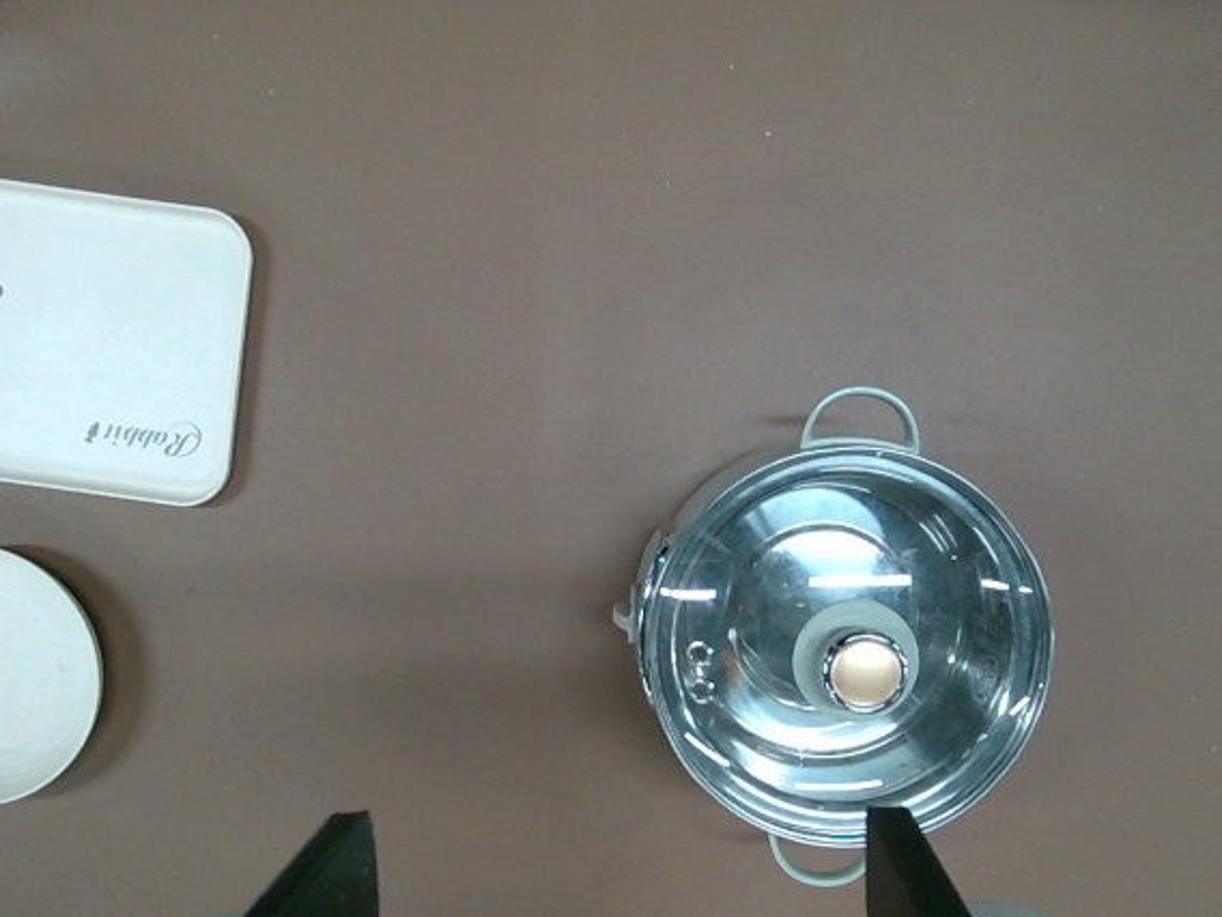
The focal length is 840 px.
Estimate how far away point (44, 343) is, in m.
0.616
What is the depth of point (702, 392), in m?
0.615
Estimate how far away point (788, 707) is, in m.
0.583
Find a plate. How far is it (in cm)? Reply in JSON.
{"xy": [41, 661], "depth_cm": 62.3}
